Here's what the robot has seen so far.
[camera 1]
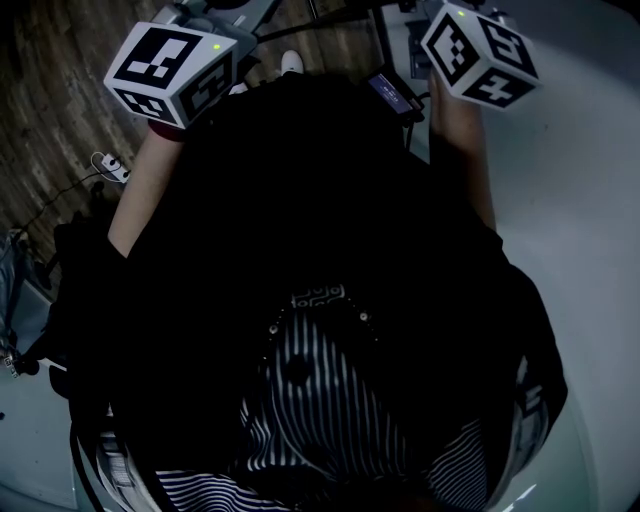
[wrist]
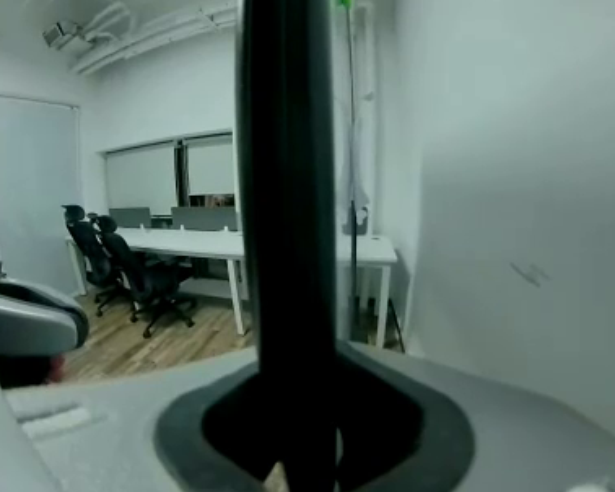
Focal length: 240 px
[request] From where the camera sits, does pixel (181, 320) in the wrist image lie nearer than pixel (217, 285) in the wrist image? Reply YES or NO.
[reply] YES
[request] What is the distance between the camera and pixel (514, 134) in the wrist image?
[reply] Maybe 0.5 m.
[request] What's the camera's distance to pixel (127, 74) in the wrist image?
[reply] Maybe 2.5 m.
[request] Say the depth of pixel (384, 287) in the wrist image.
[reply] I'd say 1.7 m.
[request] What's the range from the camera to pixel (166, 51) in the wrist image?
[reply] It's roughly 2.3 m from the lens.
